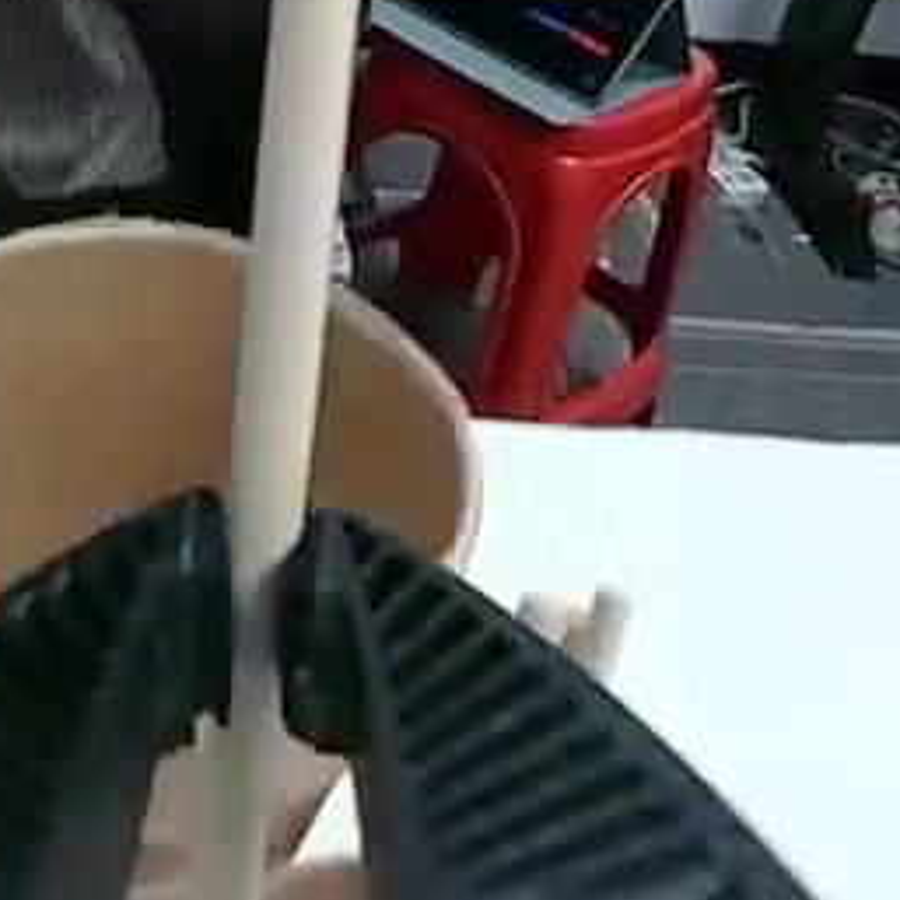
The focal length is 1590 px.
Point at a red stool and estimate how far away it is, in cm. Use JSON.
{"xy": [523, 194], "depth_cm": 130.6}
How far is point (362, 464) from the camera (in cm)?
21.8
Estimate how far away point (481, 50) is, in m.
1.323
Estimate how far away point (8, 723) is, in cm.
10.2
